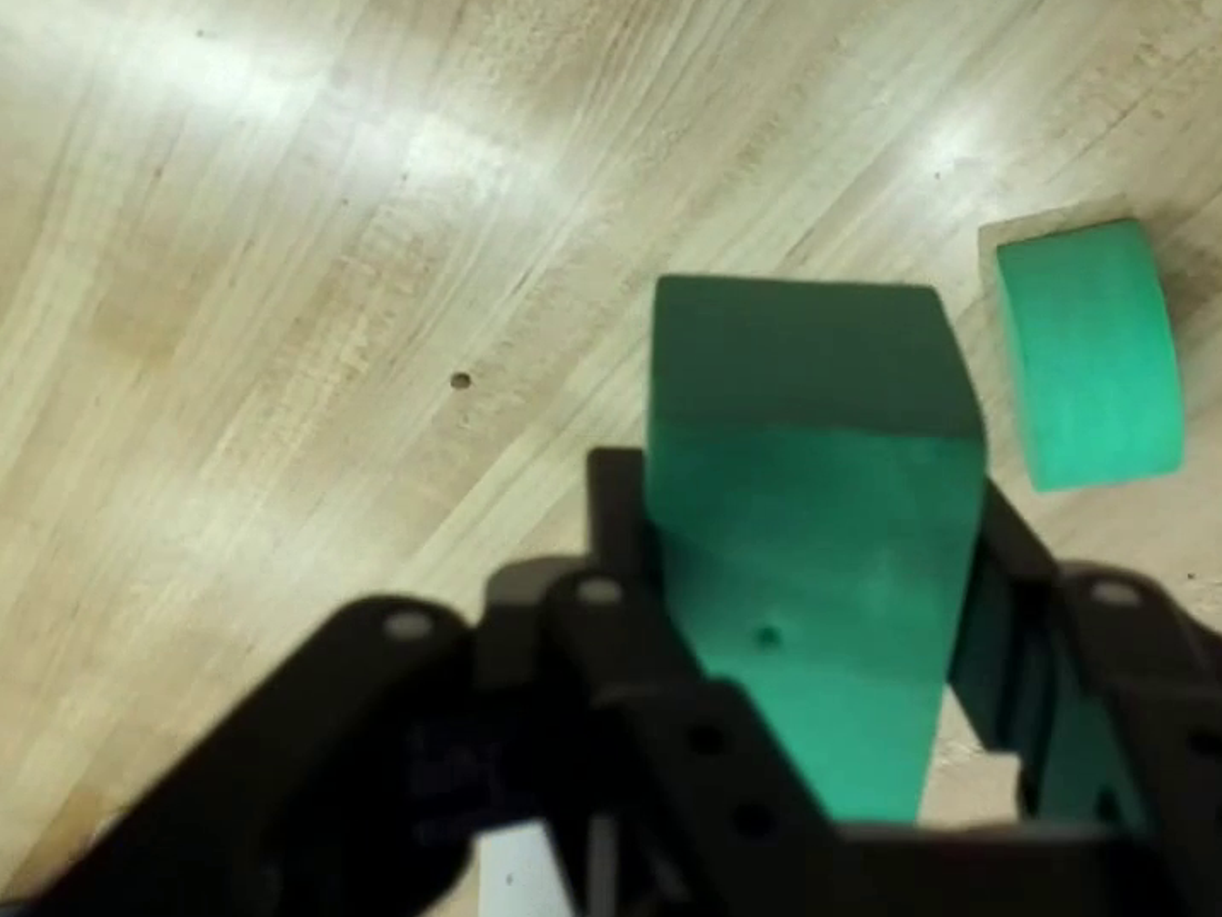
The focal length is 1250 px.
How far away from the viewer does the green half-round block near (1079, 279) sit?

Close to 325mm.

